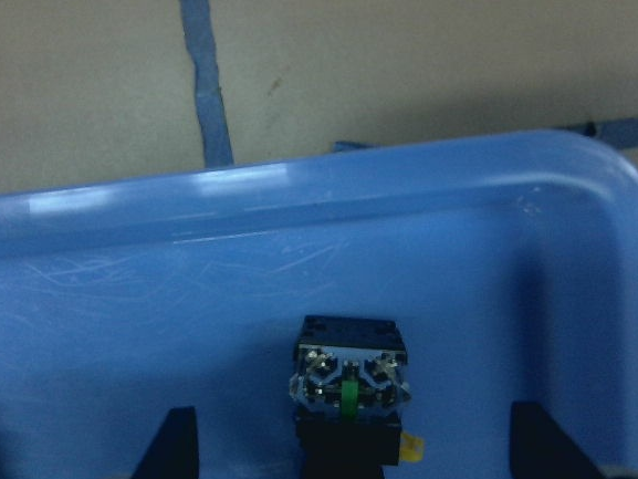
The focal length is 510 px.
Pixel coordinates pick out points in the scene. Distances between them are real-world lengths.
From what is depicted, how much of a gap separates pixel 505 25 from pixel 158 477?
158mm

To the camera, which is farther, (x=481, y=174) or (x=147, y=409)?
(x=147, y=409)

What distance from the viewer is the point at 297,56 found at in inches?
6.43

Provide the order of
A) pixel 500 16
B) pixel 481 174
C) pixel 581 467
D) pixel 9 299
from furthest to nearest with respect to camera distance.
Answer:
1. pixel 9 299
2. pixel 500 16
3. pixel 481 174
4. pixel 581 467

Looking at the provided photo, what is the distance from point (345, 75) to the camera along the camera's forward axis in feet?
0.537

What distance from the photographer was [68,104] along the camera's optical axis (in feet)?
0.555

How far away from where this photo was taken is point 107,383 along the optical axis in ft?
0.604

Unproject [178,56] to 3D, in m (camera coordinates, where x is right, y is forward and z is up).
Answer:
(-0.046, 0.165, 0.059)

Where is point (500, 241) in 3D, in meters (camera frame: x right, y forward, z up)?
(0.059, 0.167, -0.001)

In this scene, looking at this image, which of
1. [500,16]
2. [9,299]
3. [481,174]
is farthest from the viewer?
[9,299]

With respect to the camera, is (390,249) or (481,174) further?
(390,249)

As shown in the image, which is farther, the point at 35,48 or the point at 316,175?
the point at 35,48

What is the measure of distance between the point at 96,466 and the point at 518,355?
0.516 ft

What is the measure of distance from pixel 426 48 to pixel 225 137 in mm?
71

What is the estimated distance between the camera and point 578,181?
13.7cm

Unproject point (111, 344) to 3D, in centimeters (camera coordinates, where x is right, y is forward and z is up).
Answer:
(-7.4, 18.1, -3.7)

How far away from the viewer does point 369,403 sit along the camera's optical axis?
15.3 centimetres

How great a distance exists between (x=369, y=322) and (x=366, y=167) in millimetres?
59

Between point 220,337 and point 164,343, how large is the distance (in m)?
0.020

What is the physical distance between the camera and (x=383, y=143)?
0.549 feet

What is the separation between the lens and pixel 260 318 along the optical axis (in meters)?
0.177

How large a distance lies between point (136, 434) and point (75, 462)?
27 millimetres

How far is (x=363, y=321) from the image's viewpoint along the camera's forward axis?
17.4cm
